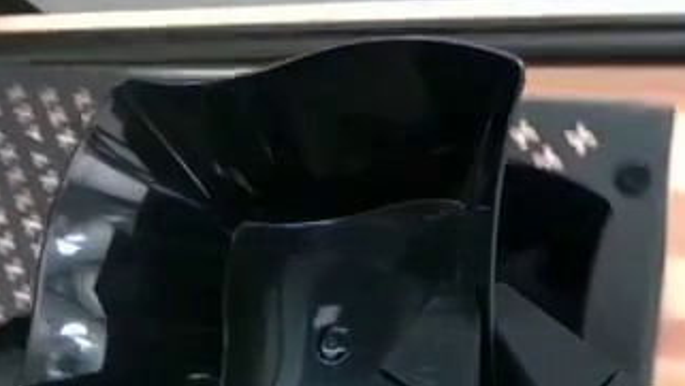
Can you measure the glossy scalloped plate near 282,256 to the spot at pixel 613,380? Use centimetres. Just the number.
8.9
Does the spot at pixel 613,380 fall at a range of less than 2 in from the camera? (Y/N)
N
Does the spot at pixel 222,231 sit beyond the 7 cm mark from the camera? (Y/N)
Y
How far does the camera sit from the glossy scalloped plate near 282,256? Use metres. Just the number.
0.148
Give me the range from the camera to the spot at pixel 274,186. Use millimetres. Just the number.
148
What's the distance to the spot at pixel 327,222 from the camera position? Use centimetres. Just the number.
14.8
